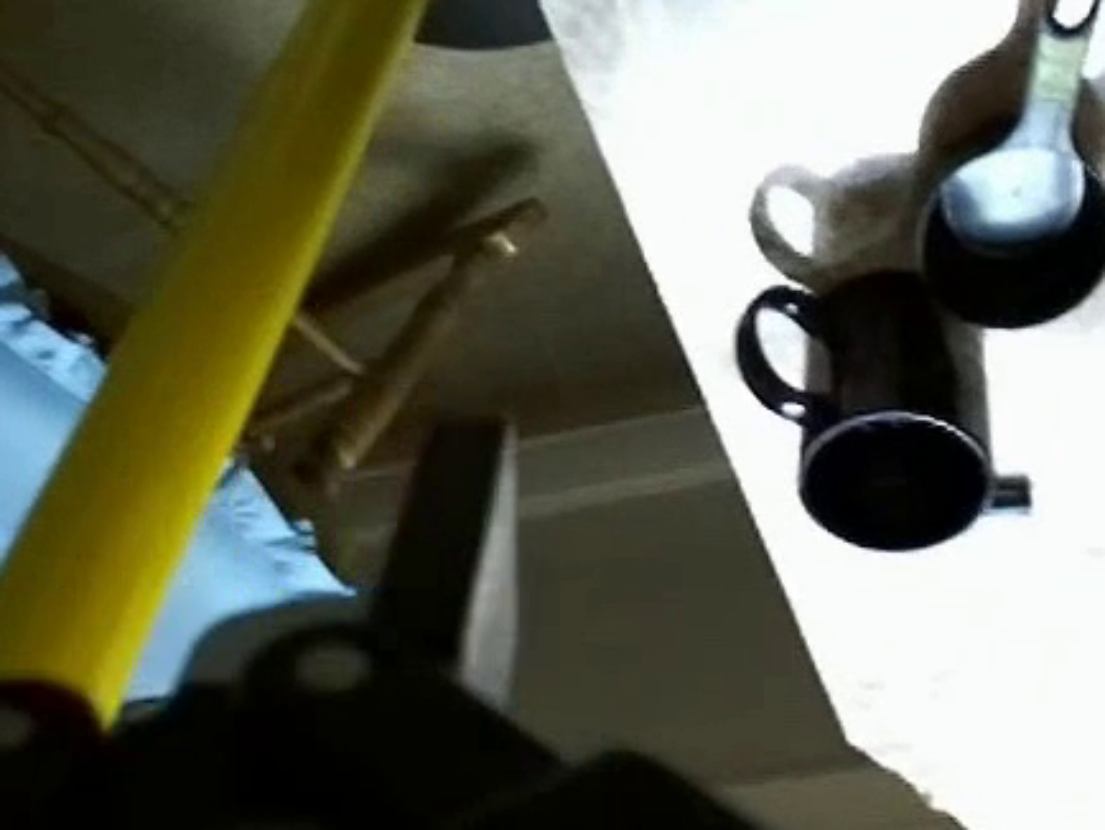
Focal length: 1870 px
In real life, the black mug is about 11.7 centimetres long.
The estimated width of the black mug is 7.2 centimetres.
